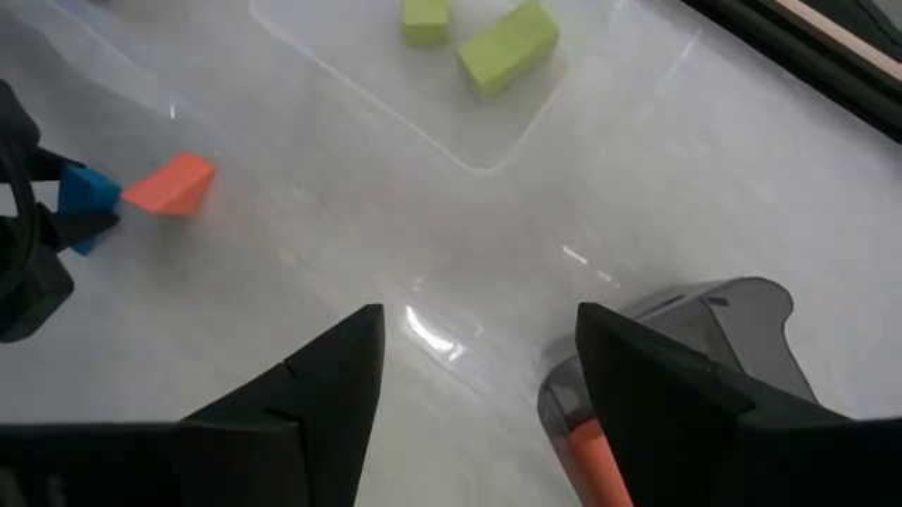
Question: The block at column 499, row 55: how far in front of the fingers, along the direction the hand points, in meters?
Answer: Approx. 0.216 meters.

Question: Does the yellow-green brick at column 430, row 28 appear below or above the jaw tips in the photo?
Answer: Above.

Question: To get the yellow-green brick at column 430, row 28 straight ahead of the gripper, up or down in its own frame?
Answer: Up.

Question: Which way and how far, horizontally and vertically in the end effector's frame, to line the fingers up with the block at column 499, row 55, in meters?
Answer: 0.022 meters to the right, 0.070 meters up.

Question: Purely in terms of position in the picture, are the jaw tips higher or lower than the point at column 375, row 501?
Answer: Higher.

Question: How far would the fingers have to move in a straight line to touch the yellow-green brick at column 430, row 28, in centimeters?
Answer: Approx. 25.2 centimeters.

